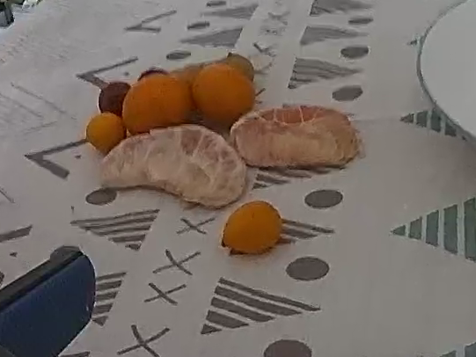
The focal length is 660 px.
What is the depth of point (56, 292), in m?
0.114
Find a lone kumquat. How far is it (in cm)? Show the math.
Position in the image: (252, 226)
Edge pixels: (223, 228), (283, 228)
Size in the image = 283 − 223 = 60 px
Real size ≈ 2.8 cm
Depth = focal length × real size ÷ size in the image = 660 × 2.8 ÷ 60 = 30.8 cm
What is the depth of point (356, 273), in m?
0.283
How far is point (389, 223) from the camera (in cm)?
30.5
